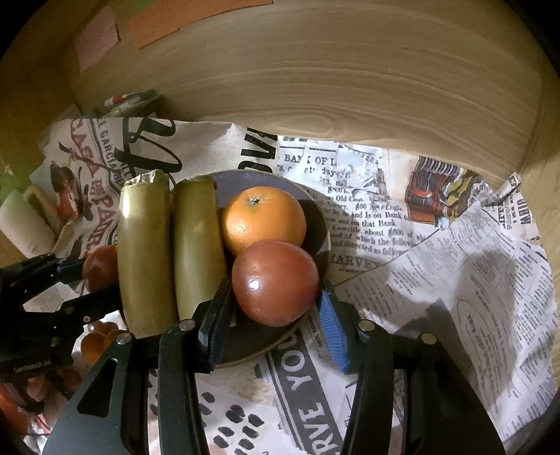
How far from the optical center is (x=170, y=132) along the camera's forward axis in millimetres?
199

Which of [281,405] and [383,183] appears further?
[383,183]

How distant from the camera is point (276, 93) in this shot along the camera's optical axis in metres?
0.205

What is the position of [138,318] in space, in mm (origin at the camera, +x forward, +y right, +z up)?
(103, -81, -52)

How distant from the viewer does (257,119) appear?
23.8 cm

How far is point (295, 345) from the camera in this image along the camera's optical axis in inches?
5.09

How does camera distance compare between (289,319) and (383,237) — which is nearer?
(289,319)

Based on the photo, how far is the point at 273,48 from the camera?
0.532 ft

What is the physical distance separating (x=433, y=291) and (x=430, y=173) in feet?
0.468

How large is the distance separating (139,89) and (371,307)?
0.401 meters

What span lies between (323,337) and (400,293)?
0.223 feet

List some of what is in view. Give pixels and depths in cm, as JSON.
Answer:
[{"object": "large orange", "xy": [263, 217], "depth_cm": 13.9}, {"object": "wooden wall", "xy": [315, 70], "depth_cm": 17.1}, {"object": "lighter tomato", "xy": [275, 282], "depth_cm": 9.4}]

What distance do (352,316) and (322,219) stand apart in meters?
0.100

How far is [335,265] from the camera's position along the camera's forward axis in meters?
0.165

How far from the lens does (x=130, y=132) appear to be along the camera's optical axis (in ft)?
0.597

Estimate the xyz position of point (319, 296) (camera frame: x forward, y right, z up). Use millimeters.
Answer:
(106, 23, -33)

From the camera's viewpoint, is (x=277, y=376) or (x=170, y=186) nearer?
(x=277, y=376)

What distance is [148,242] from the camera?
11.1cm
